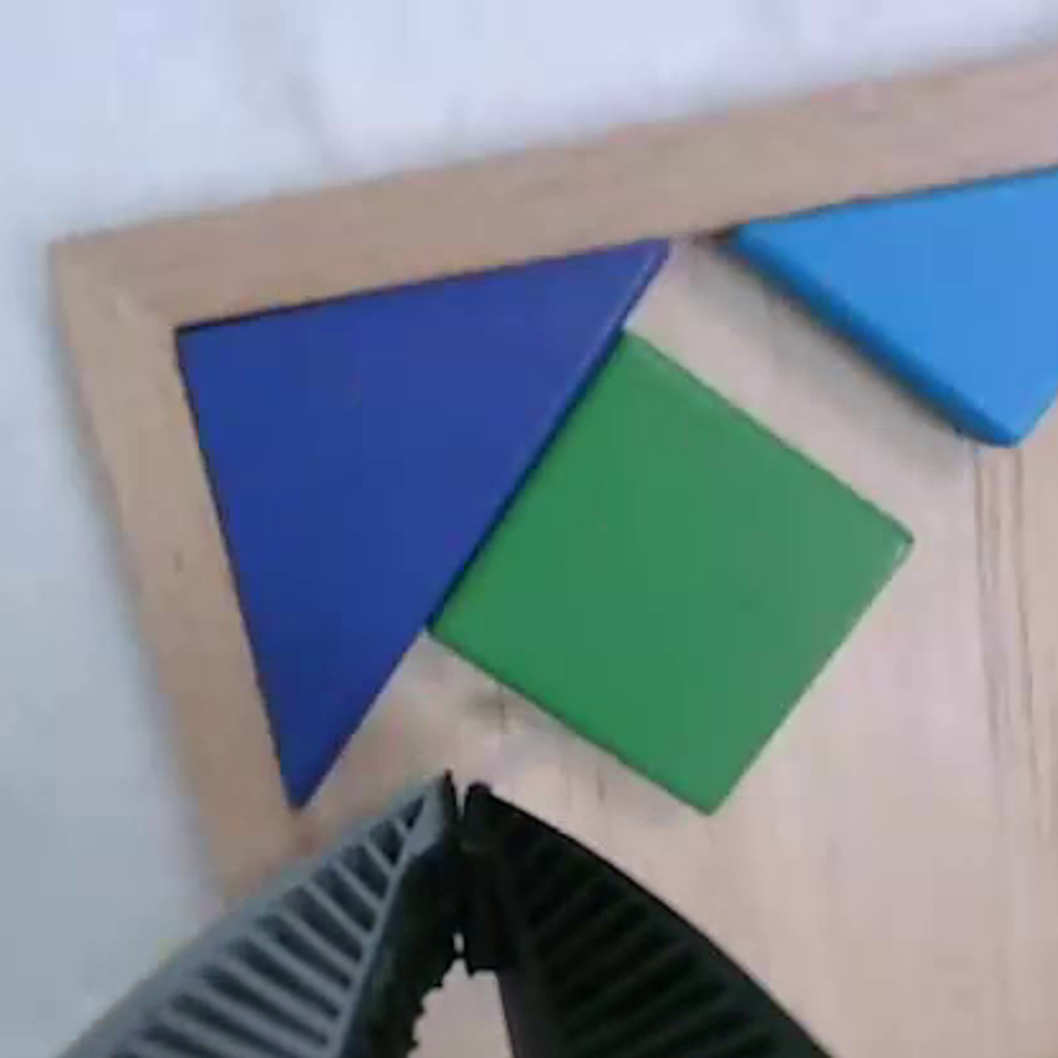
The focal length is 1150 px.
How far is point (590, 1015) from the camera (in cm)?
9.4
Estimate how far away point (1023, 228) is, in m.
0.108
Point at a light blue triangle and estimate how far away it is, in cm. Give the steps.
Location: (985, 268)
Edges: (985, 180), (1030, 429)
Apparent span = sqrt((1030 - 985)^2 + (429 - 180)^2) = 253 px
Actual span ≈ 2.4 cm
Distance = focal length * actual span / apparent span = 1150 * 2.4 / 253 = 10.9 cm
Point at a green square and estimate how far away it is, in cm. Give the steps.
Location: (676, 564)
Edges: (568, 725), (771, 434)
Apparent span = sqrt((771 - 568)^2 + (725 - 434)^2) = 355 px
Actual span ≈ 3.6 cm
Distance = focal length * actual span / apparent span = 1150 * 3.6 / 355 = 11.7 cm
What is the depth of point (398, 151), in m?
0.114
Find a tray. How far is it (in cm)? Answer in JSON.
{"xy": [118, 457], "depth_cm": 11.2}
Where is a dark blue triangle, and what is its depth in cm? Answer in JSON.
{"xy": [373, 485], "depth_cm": 11.3}
